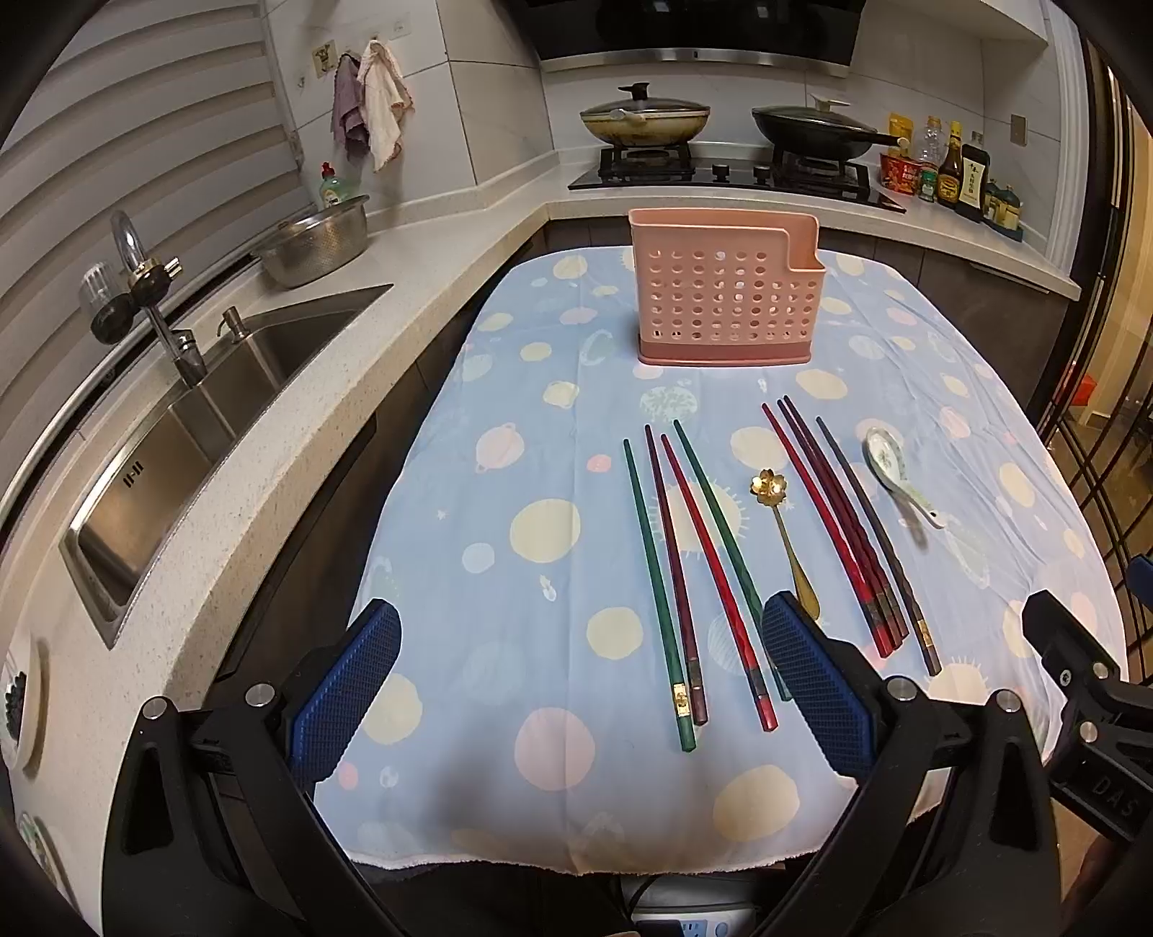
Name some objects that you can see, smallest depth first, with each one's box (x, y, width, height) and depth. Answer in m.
- red chopstick: [645, 425, 63, 301], 0.215 m
- red chopstick: [661, 434, 117, 298], 0.216 m
- green chopstick: [623, 440, 73, 312], 0.220 m
- red chopstick: [762, 404, 132, 254], 0.236 m
- red chopstick: [778, 396, 130, 253], 0.264 m
- gold flower spoon: [750, 469, 70, 152], 0.302 m
- white ceramic spoon: [864, 427, 82, 103], 0.309 m
- pink plastic basket: [629, 208, 196, 157], 0.360 m
- black frying pan: [752, 106, 148, 55], 0.664 m
- gas stove: [569, 144, 337, 69], 0.893 m

